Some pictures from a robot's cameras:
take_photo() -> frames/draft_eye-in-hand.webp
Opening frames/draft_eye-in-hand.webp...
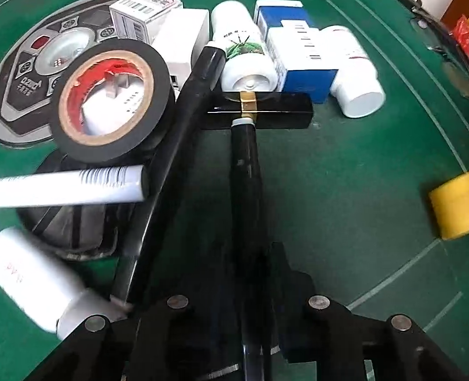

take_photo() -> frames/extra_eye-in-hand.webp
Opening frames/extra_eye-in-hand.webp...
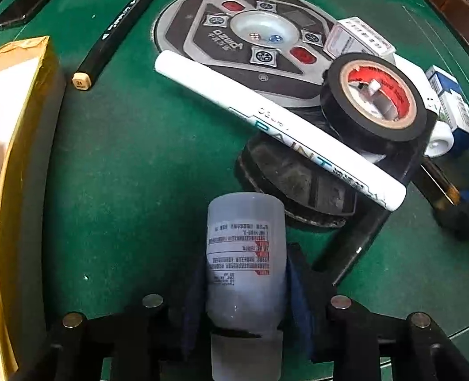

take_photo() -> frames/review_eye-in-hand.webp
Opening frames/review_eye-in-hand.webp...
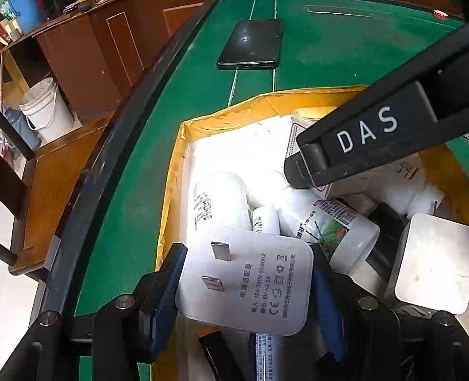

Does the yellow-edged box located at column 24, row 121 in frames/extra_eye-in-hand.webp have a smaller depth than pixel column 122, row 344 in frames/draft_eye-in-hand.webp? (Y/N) N.
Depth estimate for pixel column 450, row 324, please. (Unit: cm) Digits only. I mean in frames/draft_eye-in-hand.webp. 11.9
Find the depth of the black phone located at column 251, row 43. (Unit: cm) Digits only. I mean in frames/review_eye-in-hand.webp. 32.7
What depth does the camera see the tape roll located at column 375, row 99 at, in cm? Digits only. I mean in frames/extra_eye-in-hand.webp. 12.8
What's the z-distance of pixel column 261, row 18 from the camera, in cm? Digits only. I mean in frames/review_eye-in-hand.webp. 40.7
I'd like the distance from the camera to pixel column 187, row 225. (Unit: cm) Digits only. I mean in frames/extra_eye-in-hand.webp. 13.5
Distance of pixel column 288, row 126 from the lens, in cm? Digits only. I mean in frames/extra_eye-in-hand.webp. 11.8
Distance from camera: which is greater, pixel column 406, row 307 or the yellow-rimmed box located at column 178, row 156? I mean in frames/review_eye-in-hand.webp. yellow-rimmed box located at column 178, row 156
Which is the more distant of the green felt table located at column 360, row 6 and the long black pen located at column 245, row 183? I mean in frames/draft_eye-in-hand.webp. green felt table
